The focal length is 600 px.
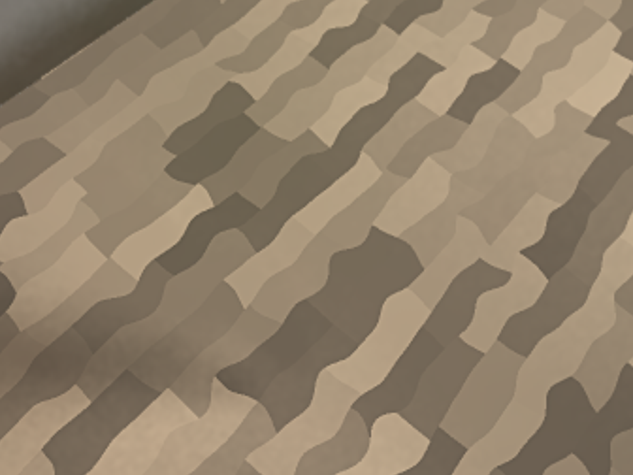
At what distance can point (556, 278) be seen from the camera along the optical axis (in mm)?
241

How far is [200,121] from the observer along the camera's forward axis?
25.3cm

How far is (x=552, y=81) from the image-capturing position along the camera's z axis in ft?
0.945

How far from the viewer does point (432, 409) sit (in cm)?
21.1

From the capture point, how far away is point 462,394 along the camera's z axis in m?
0.215
